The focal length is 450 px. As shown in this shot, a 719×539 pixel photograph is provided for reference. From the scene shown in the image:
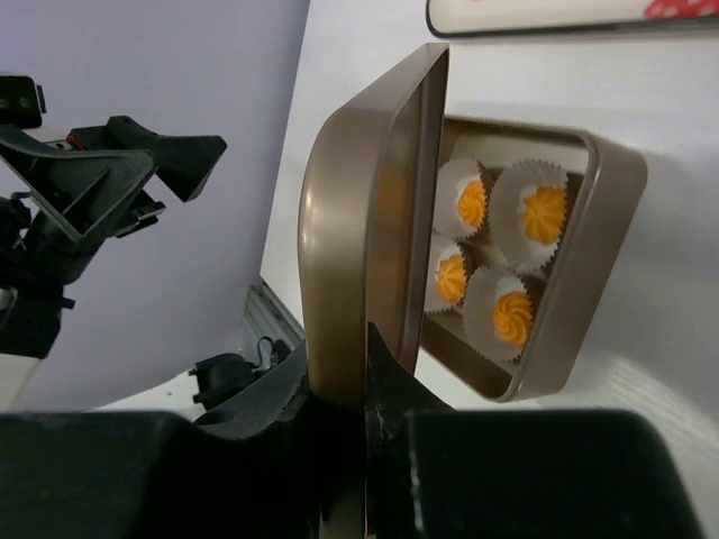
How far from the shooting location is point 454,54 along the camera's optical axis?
0.430m

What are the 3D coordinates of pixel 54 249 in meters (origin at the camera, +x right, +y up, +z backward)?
(-0.268, 0.020, -0.384)

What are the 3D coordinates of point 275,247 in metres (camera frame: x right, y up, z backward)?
(-0.153, 0.045, -0.791)

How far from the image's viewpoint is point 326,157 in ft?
0.268

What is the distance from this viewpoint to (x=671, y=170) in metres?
0.265

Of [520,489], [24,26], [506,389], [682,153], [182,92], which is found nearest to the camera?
[520,489]

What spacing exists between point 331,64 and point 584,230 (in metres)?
0.507

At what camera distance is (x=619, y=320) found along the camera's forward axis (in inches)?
11.26

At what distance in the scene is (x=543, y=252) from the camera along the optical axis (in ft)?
1.081

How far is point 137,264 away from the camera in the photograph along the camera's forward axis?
784 millimetres

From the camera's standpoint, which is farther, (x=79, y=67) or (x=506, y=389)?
(x=79, y=67)

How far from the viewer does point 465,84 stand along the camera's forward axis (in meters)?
0.414

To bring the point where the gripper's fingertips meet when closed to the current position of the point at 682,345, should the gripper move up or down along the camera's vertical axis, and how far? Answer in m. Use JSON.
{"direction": "down", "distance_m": 0.023}

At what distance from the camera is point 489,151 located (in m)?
0.381

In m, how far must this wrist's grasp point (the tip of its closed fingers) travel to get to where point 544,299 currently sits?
0.171

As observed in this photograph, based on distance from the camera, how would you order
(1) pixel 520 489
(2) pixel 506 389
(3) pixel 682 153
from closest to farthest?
(1) pixel 520 489 → (3) pixel 682 153 → (2) pixel 506 389

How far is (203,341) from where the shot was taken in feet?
2.966

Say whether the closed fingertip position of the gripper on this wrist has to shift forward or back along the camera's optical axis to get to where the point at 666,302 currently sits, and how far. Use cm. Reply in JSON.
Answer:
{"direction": "forward", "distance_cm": 11.4}

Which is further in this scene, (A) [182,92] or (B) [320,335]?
(A) [182,92]

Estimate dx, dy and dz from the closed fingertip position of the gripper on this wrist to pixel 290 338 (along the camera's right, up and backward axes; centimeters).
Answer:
(-11.0, -8.7, -57.0)

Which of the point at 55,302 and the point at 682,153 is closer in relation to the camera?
the point at 682,153

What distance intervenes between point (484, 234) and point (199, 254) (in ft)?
1.992

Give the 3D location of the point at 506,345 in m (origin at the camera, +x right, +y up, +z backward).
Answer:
(0.112, -0.056, -0.343)

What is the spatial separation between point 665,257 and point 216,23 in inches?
27.99

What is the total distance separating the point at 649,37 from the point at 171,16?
65.4 centimetres

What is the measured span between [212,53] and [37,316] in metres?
0.501

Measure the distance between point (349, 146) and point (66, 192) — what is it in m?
0.318
